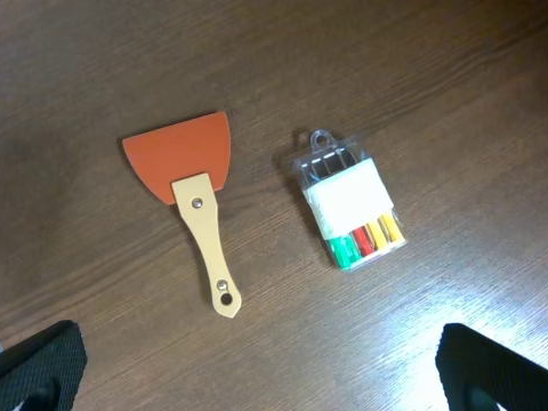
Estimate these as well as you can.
Operator: How far must I translate sideways so my jaws align with the scraper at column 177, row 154?
Robot: 2.9 inches to the left
Operator: 7 inches forward along the gripper axis — would that still leave it short of the scraper?
Robot: yes
